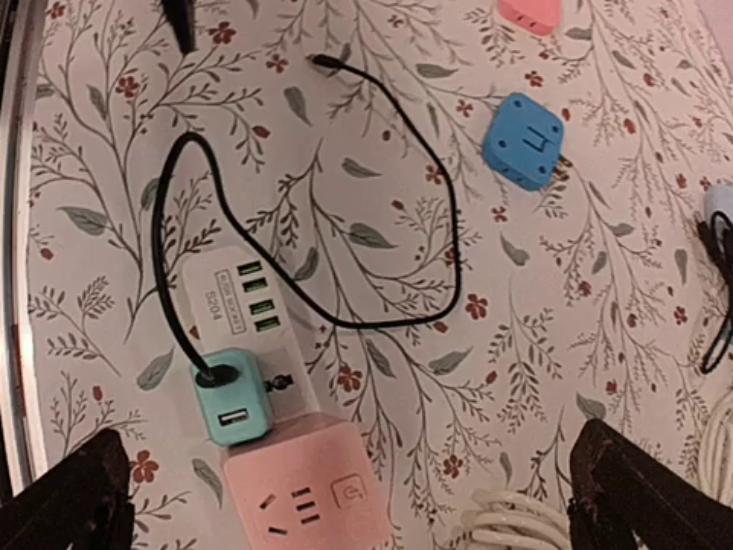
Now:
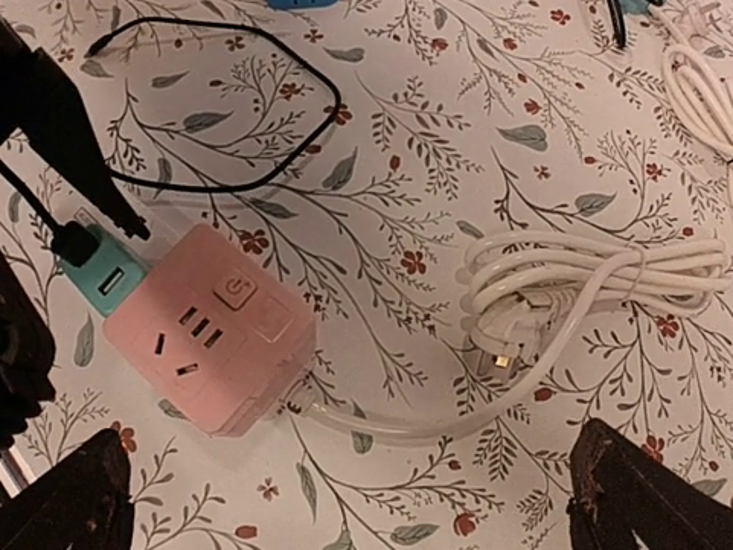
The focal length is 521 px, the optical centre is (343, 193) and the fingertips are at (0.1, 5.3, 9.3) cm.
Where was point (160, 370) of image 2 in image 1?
[256, 521]
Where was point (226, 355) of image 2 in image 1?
[312, 537]
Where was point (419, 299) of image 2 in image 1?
[438, 496]
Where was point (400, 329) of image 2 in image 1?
[410, 510]
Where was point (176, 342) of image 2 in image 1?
[280, 506]
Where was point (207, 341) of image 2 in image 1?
[305, 519]
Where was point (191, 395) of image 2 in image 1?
out of view
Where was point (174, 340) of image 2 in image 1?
[280, 505]
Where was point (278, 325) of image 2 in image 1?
[361, 532]
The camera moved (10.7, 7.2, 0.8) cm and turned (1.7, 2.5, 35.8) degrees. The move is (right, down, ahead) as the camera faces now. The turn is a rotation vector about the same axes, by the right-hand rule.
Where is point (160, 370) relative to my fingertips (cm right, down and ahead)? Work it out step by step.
In image 1: (256, 521)
Lens distortion: too large to triangulate
Depth by eye ≈ 16.6 cm
Right of the camera ≈ -6.4 cm
Down from the camera ≈ 6.2 cm
Offset = (right, down, depth) - fingertips = (-6.4, 6.2, 16.6) - (0.1, 5.3, 9.3) = (-6.5, 0.9, 7.3) cm
Would the fingertips close on that exact spot? no
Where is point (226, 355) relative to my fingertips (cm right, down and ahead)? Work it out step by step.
In image 1: (312, 537)
Lens distortion: too large to triangulate
Depth by eye ≈ 17.0 cm
Right of the camera ≈ -4.0 cm
Down from the camera ≈ 5.6 cm
Offset = (right, down, depth) - fingertips = (-4.0, 5.6, 17.0) - (0.1, 5.3, 9.3) = (-4.1, 0.3, 7.7) cm
Would the fingertips close on that exact spot? no
